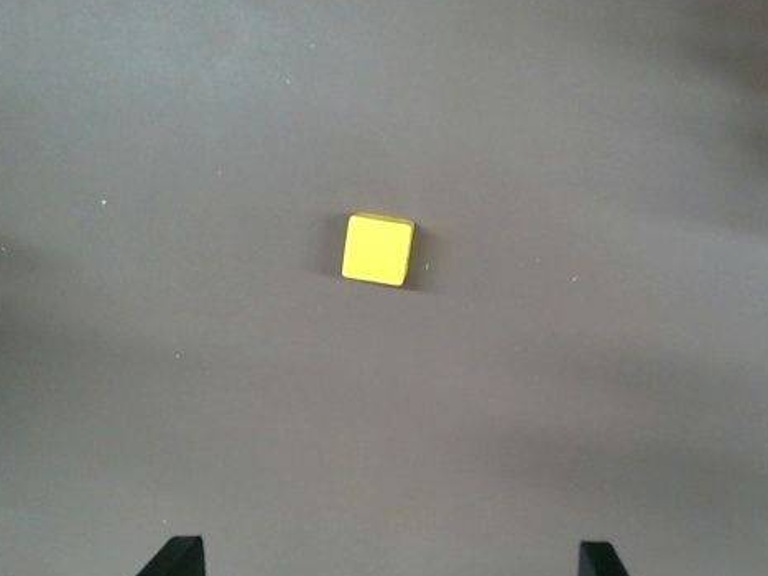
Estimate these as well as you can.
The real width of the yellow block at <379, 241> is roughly 2.0 in.
